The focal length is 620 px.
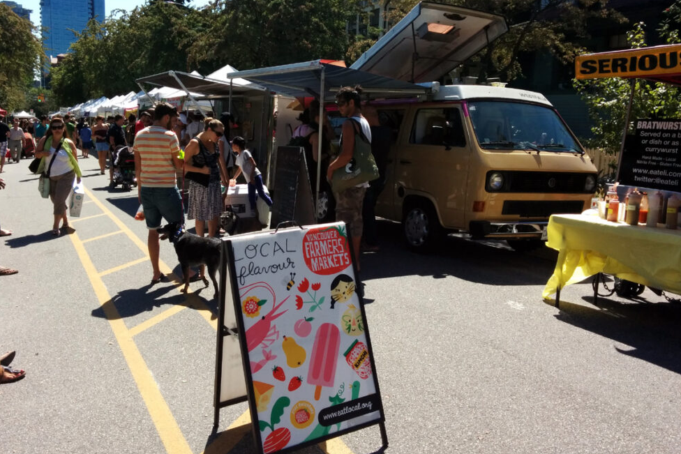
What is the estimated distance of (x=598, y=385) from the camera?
14.5 ft

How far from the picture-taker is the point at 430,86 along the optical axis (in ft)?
26.9

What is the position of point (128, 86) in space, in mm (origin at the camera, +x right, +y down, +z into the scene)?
(-15111, -10007, 43899)

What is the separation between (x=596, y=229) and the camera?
5779 mm

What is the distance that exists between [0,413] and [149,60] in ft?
103

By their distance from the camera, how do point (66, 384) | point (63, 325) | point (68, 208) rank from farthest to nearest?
1. point (68, 208)
2. point (63, 325)
3. point (66, 384)

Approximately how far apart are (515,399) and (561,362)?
2.84 feet

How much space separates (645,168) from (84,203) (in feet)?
35.7

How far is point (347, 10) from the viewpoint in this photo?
77.2ft

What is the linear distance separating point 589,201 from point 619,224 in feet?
8.67

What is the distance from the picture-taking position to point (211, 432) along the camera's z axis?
3.68 meters

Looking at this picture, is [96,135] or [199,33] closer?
[96,135]

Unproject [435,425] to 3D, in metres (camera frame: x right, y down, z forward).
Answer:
(0.58, 1.22, 3.78)

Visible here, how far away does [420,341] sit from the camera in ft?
17.0

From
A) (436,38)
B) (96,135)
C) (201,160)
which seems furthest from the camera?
(96,135)

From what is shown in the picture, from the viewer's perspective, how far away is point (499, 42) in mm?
17506

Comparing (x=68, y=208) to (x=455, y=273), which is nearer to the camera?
(x=455, y=273)

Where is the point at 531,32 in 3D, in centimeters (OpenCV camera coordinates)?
(529, -540, 1707)

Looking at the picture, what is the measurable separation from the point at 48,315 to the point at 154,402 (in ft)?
7.51

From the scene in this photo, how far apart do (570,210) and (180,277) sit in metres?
5.04

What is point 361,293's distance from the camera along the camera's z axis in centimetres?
362

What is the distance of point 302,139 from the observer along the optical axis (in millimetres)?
8483

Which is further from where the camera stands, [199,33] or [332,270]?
[199,33]
